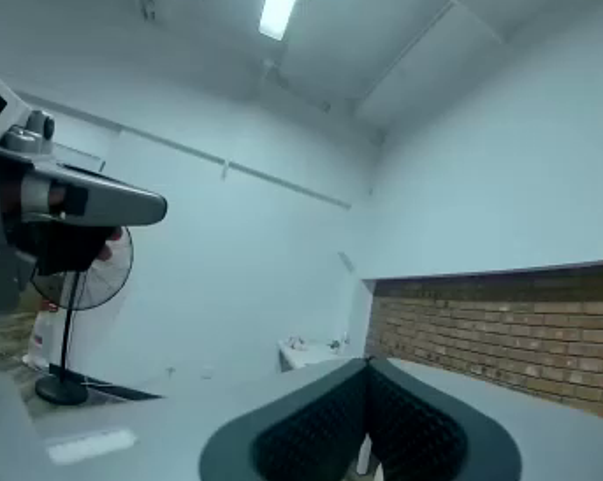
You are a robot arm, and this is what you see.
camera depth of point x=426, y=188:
174 cm.
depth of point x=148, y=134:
219 cm.
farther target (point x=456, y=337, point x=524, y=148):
Point x=456, y=337.
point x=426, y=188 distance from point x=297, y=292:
138 cm.
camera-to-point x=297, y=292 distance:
233 cm.
